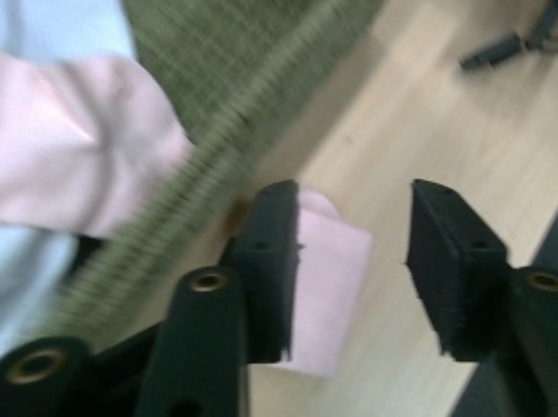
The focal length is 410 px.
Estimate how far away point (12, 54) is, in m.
0.204
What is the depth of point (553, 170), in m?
0.301
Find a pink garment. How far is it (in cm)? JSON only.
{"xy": [48, 145], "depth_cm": 18.3}
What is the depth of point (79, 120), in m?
0.188
